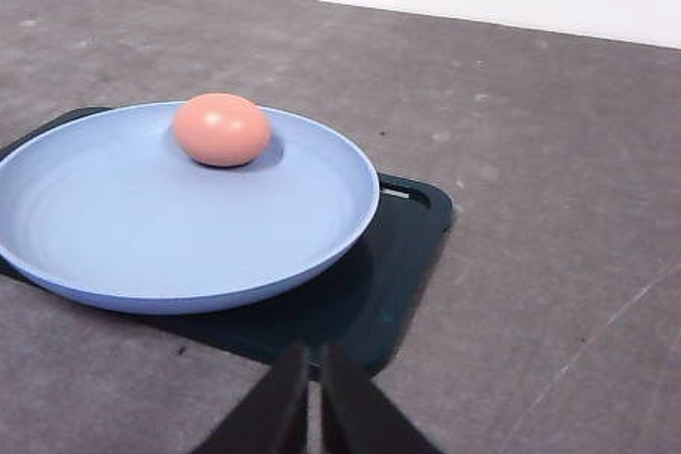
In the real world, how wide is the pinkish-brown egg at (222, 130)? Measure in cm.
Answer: 5.8 centimetres
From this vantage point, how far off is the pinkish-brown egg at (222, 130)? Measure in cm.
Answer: 38.4 centimetres
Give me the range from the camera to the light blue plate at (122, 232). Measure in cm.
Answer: 34.8 centimetres
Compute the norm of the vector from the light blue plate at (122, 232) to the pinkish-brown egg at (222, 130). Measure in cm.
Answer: 8.2 centimetres
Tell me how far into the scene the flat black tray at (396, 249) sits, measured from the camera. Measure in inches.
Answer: 13.9 inches
